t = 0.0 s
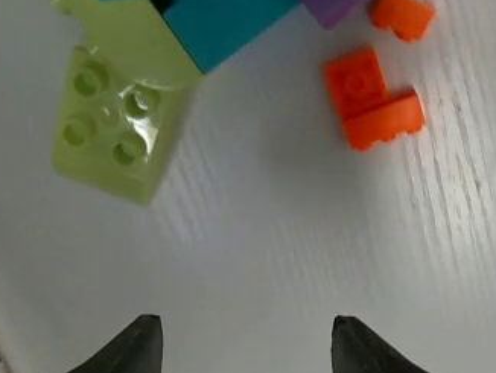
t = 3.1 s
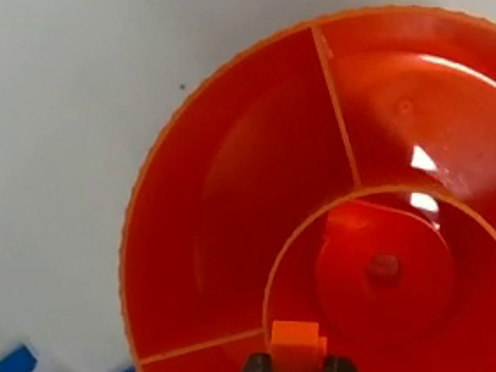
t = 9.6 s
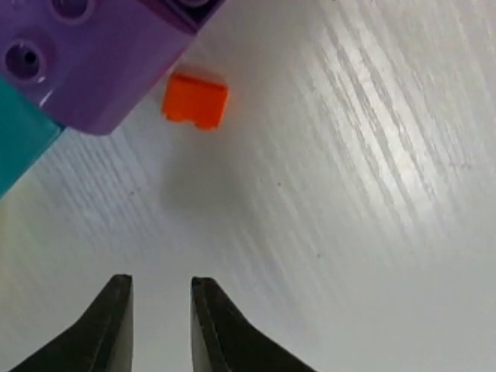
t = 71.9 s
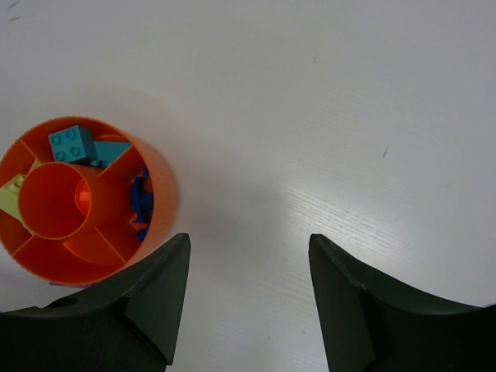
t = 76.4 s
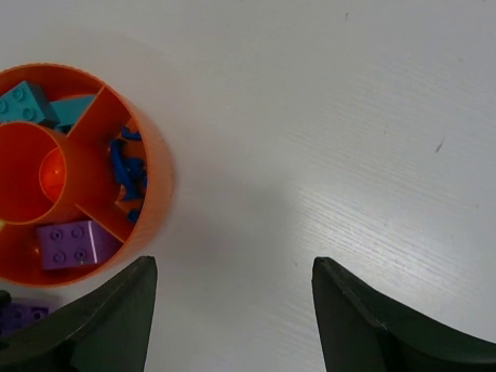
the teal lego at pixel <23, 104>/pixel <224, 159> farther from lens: Pixel <224, 159>
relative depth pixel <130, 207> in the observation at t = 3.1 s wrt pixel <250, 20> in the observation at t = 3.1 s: -9 centimeters
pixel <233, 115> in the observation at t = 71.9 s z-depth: 37 centimeters
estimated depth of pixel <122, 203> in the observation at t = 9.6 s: 17 centimeters
